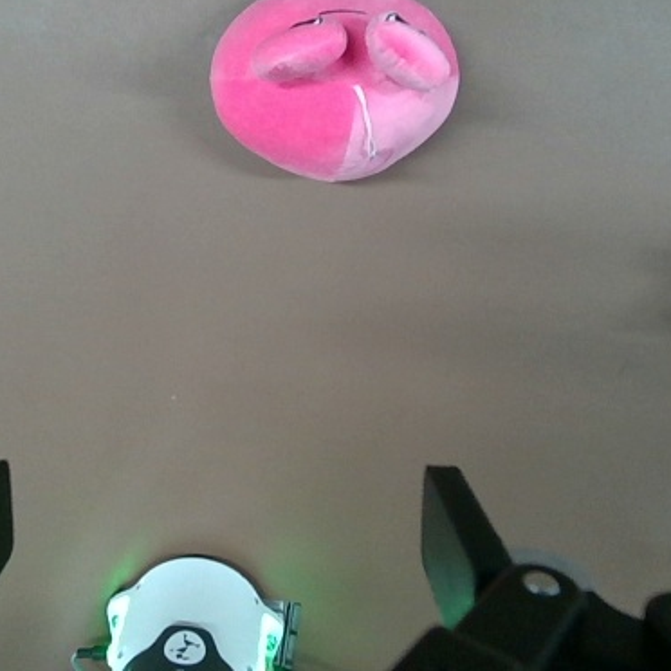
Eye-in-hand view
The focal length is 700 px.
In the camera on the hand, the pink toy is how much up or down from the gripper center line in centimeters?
14.7 up
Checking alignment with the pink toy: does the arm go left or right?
right
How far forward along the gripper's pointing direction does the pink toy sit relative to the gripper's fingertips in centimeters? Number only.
30.9
